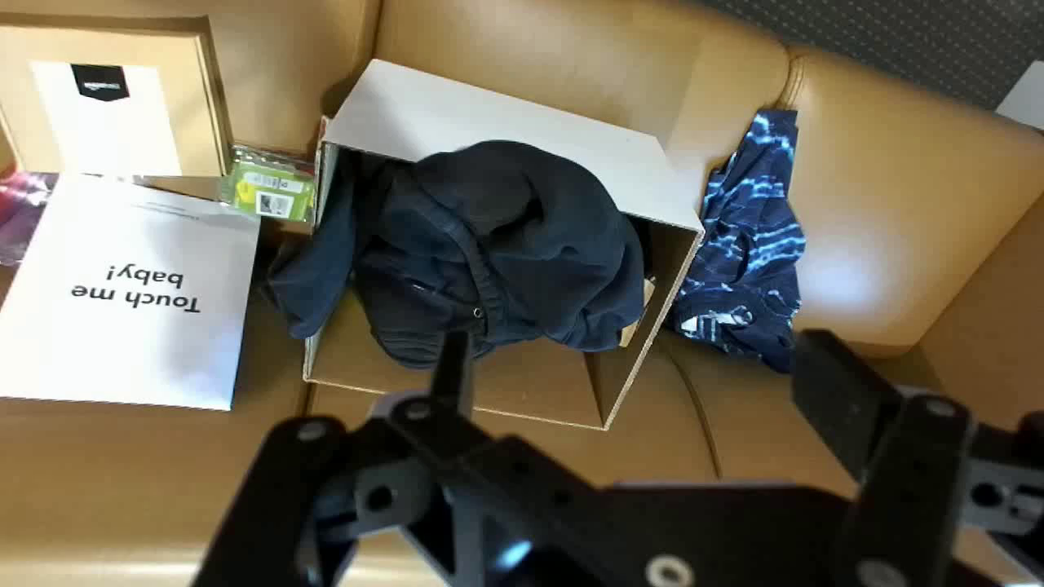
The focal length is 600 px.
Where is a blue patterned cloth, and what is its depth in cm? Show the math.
Location: (737, 302)
Endpoints: (726, 352), (795, 119)
Apparent span = √((795 - 726)² + (352 - 119)²) = 243 px
True span ≈ 41.2 cm
Distance = focal length × true span / apparent span = 600 × 41.2 / 243 = 101.7 cm
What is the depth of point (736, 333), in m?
1.068
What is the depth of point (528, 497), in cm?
8.5
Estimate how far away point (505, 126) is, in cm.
70.6
